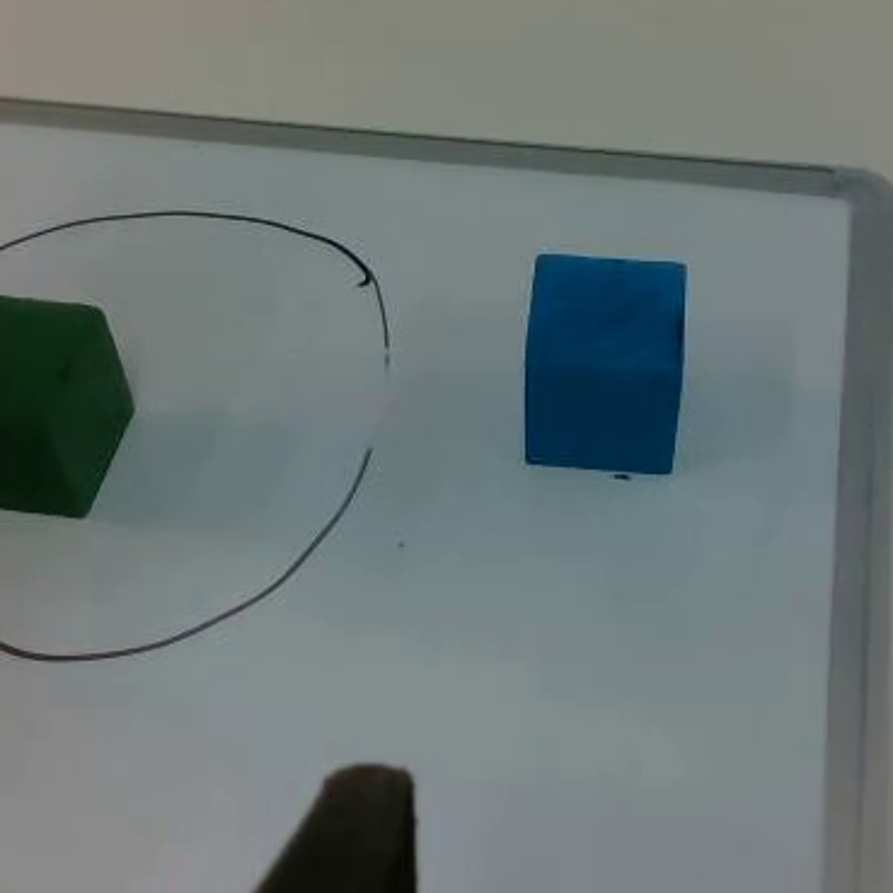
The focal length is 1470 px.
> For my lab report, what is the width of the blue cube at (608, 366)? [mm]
I'd estimate 48mm.
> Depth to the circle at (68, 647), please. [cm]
It's roughly 44.6cm from the lens.
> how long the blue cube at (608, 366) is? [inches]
I'd guess 2.7in.
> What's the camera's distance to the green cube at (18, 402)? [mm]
It's 443mm away.
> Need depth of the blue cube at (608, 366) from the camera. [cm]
The camera is 44.3cm from the blue cube at (608, 366).
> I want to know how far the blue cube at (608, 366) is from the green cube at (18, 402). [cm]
17.7cm
